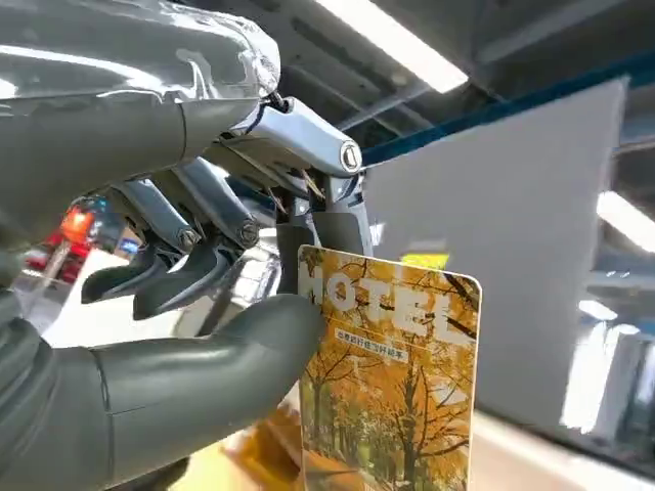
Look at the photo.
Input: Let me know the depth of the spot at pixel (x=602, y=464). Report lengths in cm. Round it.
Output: 27 centimetres
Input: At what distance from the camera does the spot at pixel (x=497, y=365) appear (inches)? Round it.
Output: 13 inches
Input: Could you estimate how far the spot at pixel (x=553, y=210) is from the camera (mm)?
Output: 342 millimetres
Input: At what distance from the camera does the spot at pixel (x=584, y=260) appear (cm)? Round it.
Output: 31 centimetres
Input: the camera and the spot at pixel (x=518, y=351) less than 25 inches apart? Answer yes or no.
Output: yes
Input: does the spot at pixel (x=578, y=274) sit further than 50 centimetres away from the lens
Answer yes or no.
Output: no
